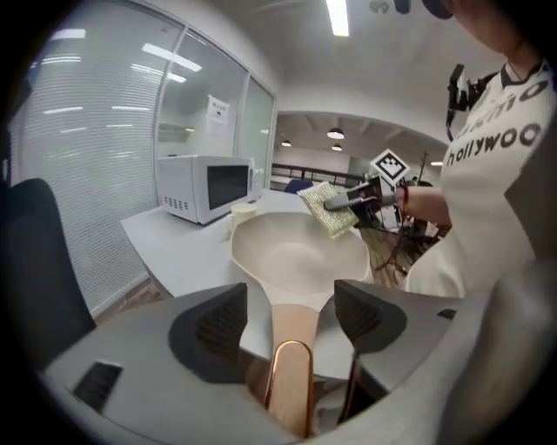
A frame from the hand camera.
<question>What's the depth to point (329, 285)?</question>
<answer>About 0.258 m</answer>
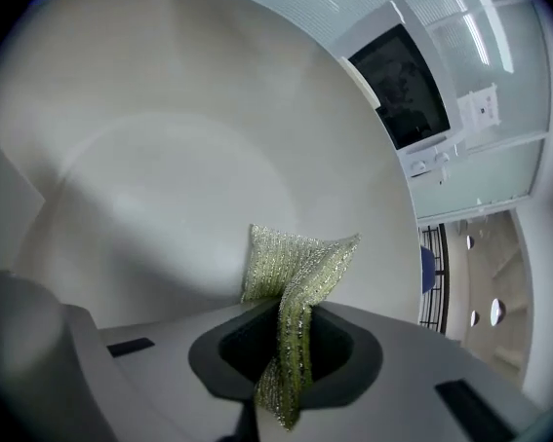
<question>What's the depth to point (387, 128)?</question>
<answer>About 0.275 m</answer>
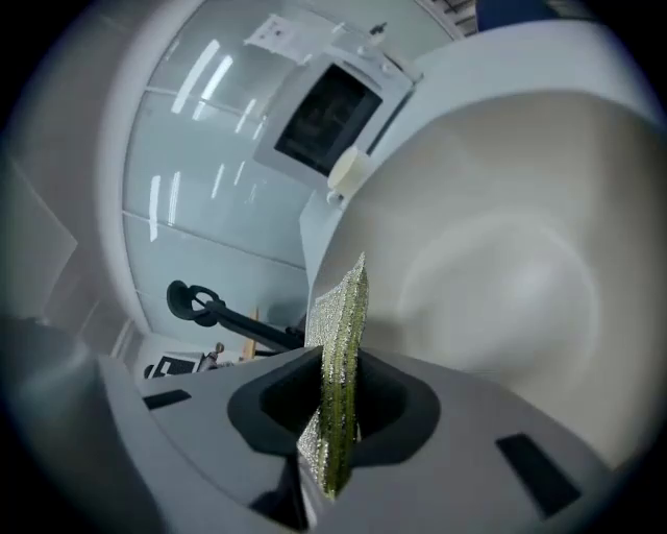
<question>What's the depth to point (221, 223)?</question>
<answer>About 1.144 m</answer>
